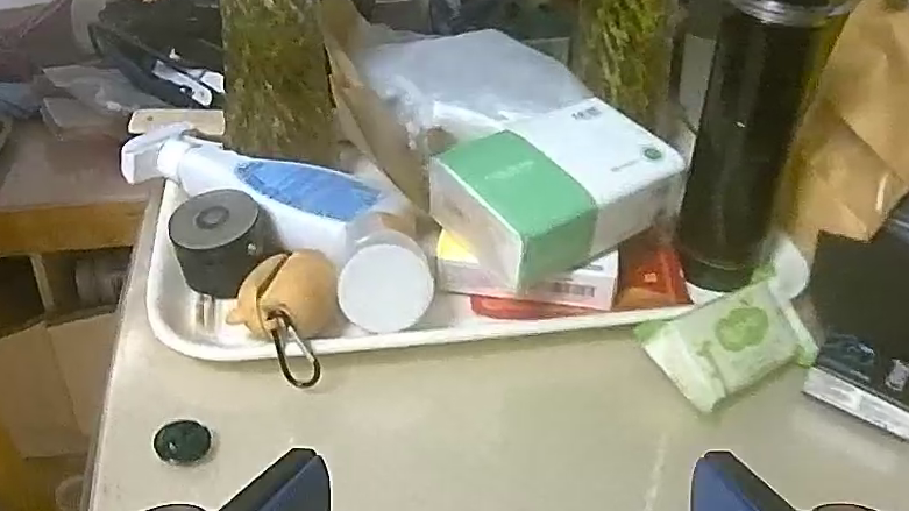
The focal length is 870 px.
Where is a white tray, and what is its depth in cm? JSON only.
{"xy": [185, 320], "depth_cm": 49.0}
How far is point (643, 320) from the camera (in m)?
0.483
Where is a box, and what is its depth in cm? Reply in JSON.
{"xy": [541, 194], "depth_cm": 49.0}
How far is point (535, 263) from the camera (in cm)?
48.4
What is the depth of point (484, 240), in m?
0.499
